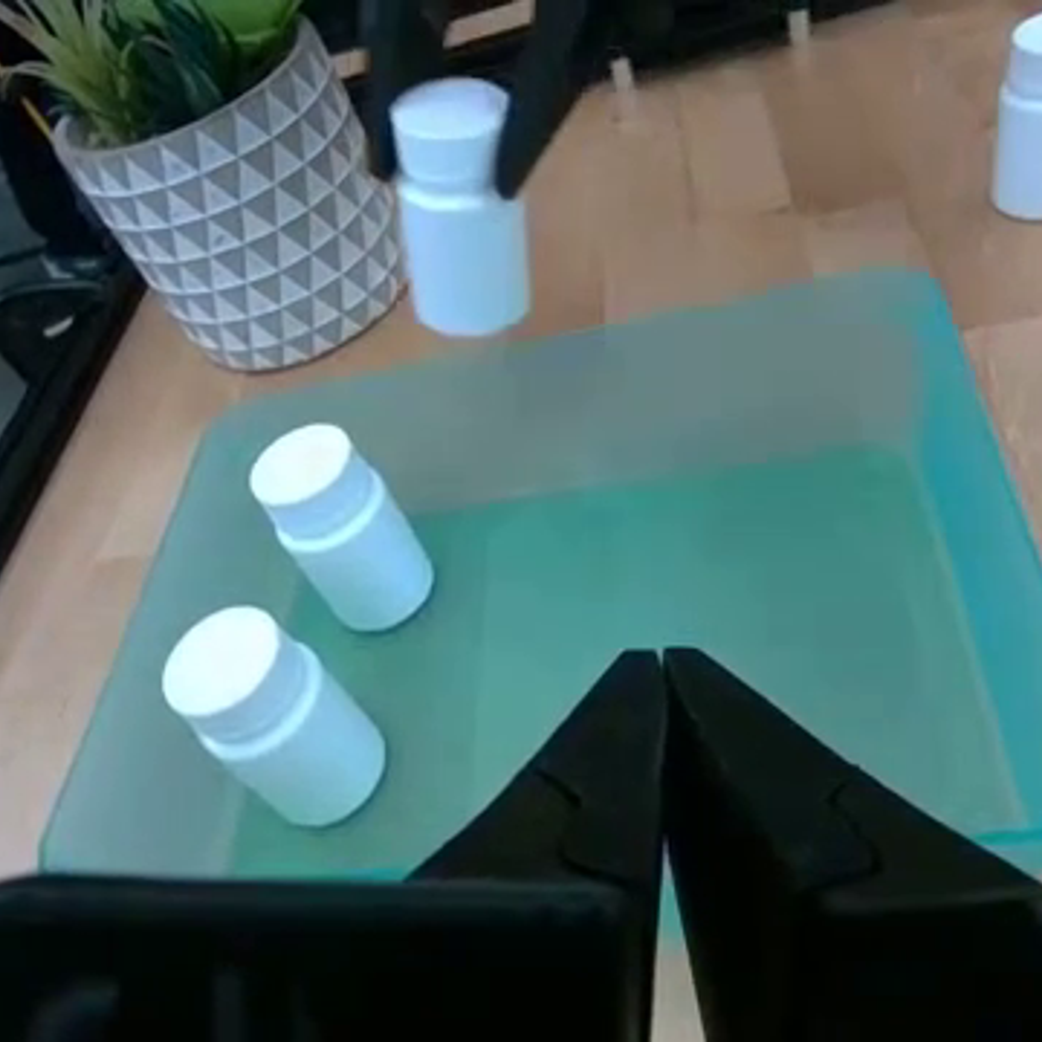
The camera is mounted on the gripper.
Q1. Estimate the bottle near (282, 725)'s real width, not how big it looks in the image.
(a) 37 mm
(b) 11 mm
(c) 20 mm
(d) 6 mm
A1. (a) 37 mm

